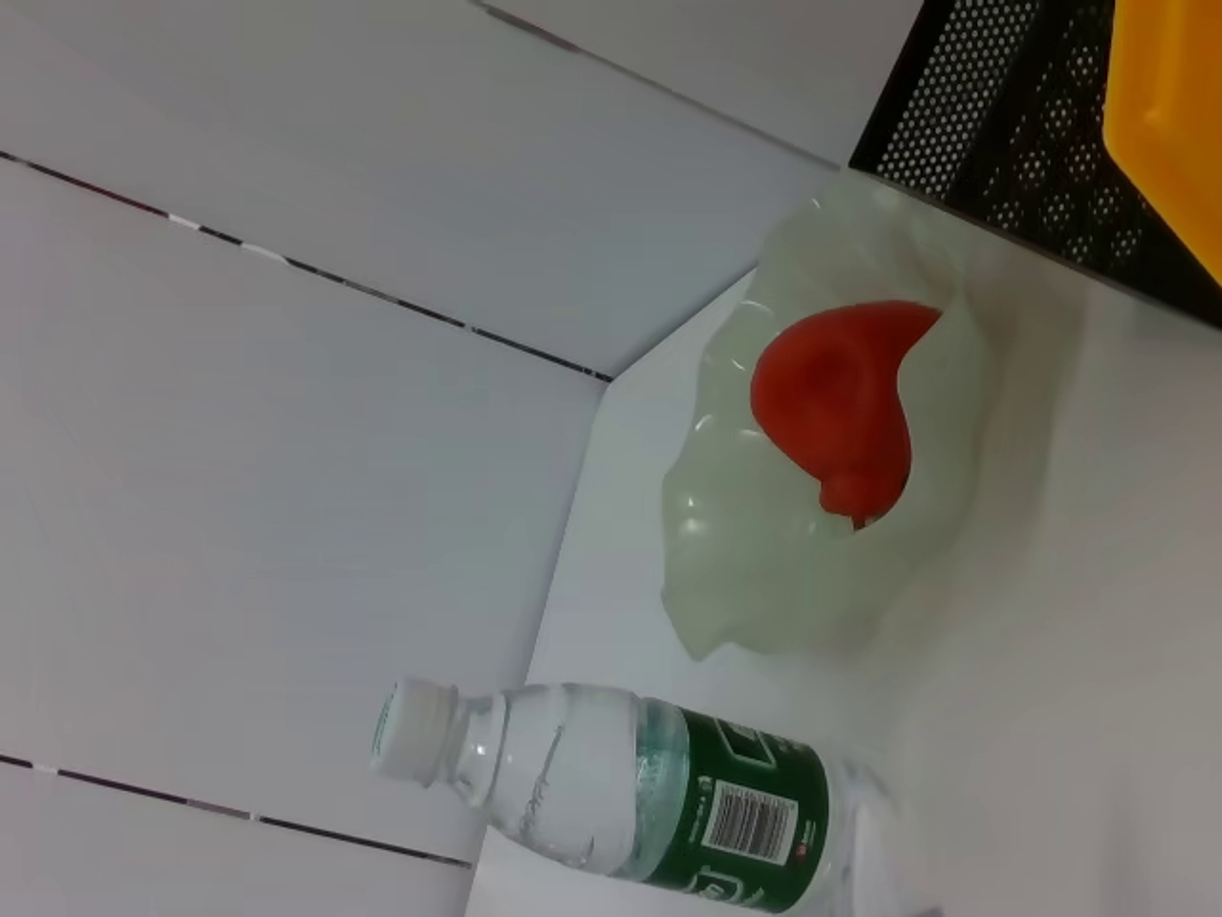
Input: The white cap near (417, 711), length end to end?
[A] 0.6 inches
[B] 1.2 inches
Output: B
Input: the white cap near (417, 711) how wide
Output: 0.8 inches
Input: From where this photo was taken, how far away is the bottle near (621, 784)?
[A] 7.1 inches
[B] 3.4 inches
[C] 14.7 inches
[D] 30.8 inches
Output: C
